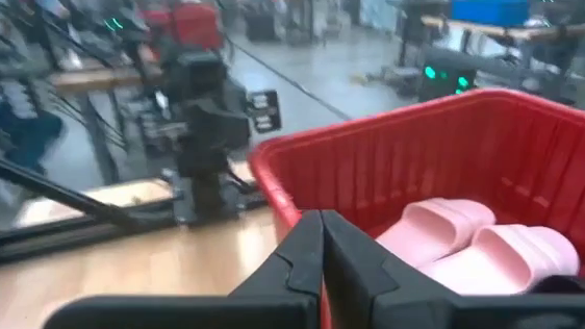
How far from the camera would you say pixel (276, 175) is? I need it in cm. 46.9 centimetres
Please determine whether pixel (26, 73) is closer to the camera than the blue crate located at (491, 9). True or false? True
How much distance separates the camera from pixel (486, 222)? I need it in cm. 51.3 centimetres
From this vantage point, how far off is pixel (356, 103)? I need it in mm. 3828 millimetres
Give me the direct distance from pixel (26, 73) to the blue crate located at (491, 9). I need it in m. 3.558 metres
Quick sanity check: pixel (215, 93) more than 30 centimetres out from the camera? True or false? True
